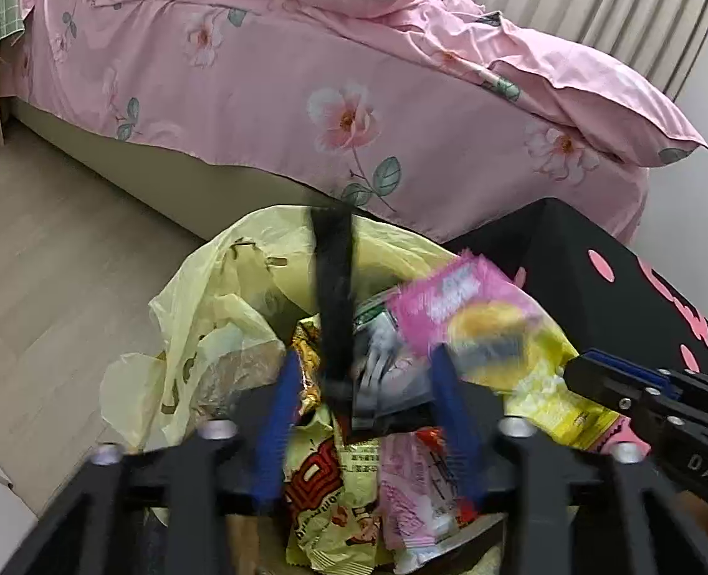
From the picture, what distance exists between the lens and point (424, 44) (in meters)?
0.43

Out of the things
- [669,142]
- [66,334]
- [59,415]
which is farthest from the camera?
[66,334]

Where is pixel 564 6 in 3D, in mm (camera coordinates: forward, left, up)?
(1439, -1155, 1526)

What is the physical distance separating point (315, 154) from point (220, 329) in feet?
1.53

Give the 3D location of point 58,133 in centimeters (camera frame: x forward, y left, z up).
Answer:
(82.4, 89.1, 44.4)

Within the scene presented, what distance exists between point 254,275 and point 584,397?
6.91 inches

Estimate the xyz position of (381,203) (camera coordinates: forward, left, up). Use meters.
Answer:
(0.593, -0.043, 0.132)

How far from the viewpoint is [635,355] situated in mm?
254

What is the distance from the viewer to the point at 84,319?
653 millimetres

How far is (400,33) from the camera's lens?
429mm

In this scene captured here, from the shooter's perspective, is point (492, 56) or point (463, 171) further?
point (463, 171)

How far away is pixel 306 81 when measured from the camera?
1.684ft

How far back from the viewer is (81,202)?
2.735 ft

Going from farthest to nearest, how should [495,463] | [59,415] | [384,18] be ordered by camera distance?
[59,415]
[384,18]
[495,463]

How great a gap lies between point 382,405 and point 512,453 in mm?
61

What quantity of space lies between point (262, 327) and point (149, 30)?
71.0 cm

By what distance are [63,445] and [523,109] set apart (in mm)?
904

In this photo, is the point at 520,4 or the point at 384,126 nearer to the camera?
the point at 384,126

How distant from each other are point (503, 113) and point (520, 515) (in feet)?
1.65

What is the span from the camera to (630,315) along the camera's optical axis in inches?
11.66

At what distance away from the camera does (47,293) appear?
25.63 inches

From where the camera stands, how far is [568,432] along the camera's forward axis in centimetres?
15.5
